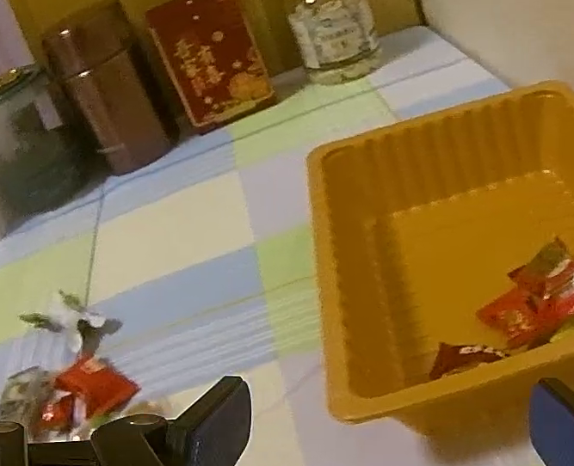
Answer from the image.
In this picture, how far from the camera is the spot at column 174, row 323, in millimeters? Roughly 501 mm from the viewpoint.
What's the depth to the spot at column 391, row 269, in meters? 0.456 m, roughly.
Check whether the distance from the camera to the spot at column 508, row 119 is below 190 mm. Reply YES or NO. NO
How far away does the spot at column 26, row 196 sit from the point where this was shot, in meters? It's 0.756 m away.
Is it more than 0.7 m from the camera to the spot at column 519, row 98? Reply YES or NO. NO
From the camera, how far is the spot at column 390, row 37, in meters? 0.823 m.
